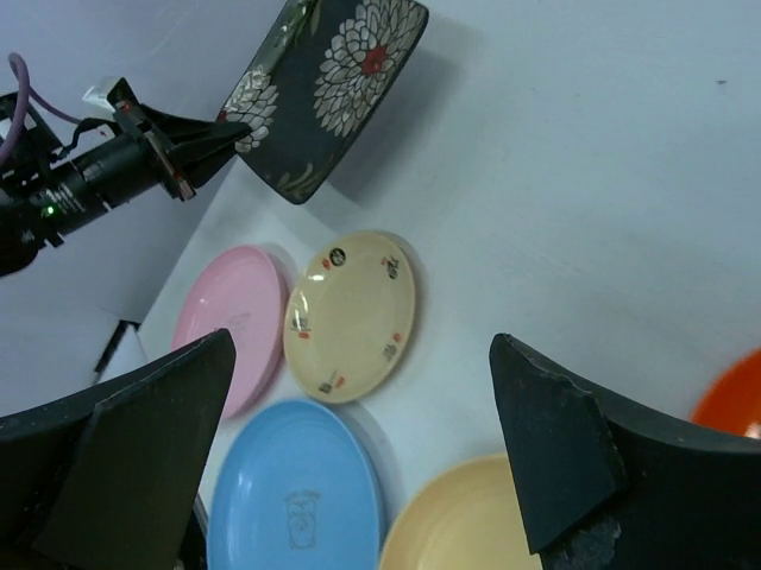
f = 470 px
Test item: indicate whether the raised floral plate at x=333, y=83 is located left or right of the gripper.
left
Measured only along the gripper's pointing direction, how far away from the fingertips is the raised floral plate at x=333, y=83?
around 32.7 cm
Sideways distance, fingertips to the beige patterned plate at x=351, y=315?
left 2.1 cm
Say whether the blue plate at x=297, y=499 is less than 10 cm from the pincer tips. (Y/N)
N
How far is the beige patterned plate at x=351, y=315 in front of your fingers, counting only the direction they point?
around 16.4 cm
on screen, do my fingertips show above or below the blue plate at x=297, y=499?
above
